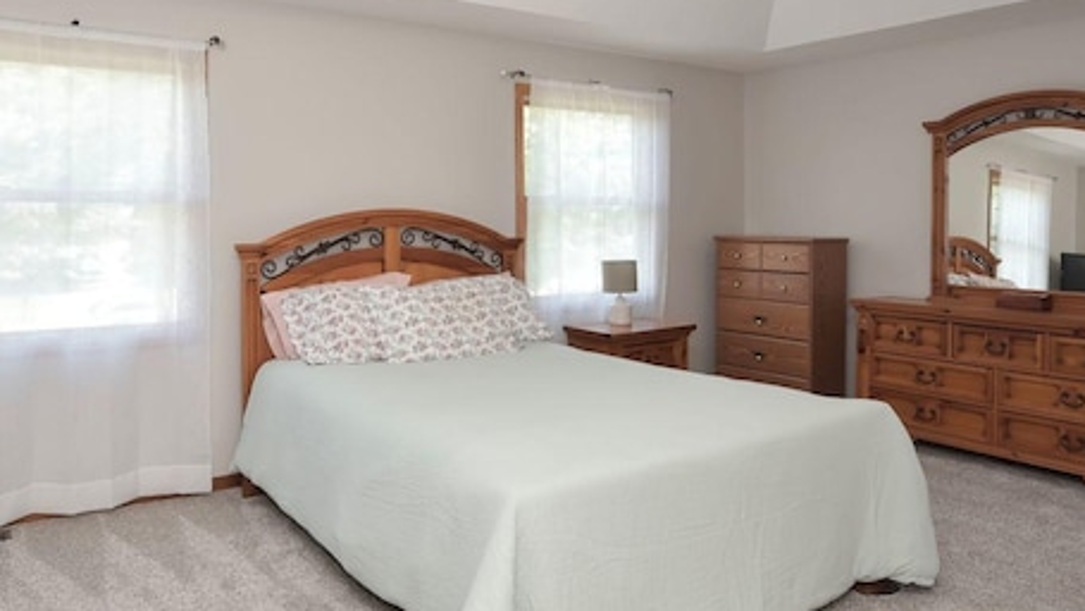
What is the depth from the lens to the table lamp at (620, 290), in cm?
471.5
